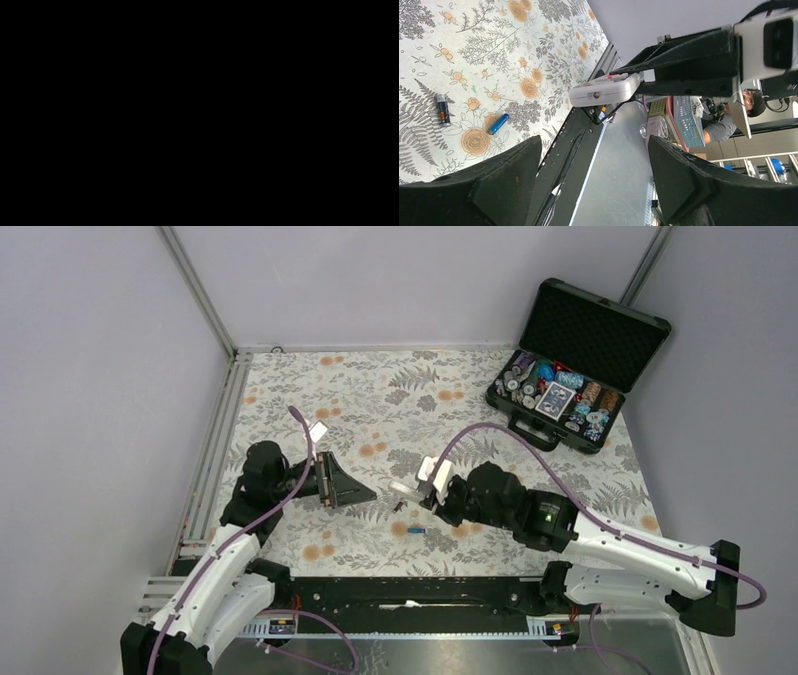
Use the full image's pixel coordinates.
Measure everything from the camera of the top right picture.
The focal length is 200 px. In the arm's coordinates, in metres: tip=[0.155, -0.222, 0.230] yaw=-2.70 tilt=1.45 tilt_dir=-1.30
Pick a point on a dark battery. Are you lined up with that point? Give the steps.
Dark battery: at (442, 109)
Spot straight below the gripper: (458, 175)
Offset right in the image ≈ -0.045 m
Offset up in the image ≈ 0.073 m
Image right, in the arm's axes = (cos(yaw), sin(yaw)) = (cos(-2.70), sin(-2.70)) = (-0.904, -0.427)
Image up, in the arm's axes = (-sin(yaw), cos(yaw)) = (0.427, -0.904)
Move = offset right × image right + offset up × image up = -0.045 × (-0.904, -0.427) + 0.073 × (0.427, -0.904) = (0.072, -0.047) m
Goal = tip + move = (0.155, -0.222) + (0.072, -0.047) = (0.227, -0.269) m
Length of the move = √(0.072² + (-0.047)²) = 0.086 m
Lined up (within 0.02 m)? 0.086 ≥ 0.02, so no
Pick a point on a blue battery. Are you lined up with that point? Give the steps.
Blue battery: at (499, 123)
Spot straight below the gripper: (458, 175)
Offset right in the image ≈ 0.031 m
Offset up in the image ≈ 0.085 m
Image right, in the arm's axes = (cos(yaw), sin(yaw)) = (cos(-2.70), sin(-2.70)) = (-0.904, -0.427)
Image up, in the arm's axes = (-sin(yaw), cos(yaw)) = (0.427, -0.904)
Move = offset right × image right + offset up × image up = 0.031 × (-0.904, -0.427) + 0.085 × (0.427, -0.904) = (0.008, -0.090) m
Goal = tip + move = (0.155, -0.222) + (0.008, -0.090) = (0.163, -0.312) m
Length of the move = √(0.008² + (-0.090)²) = 0.090 m
Lined up (within 0.02 m)? 0.090 ≥ 0.02, so no
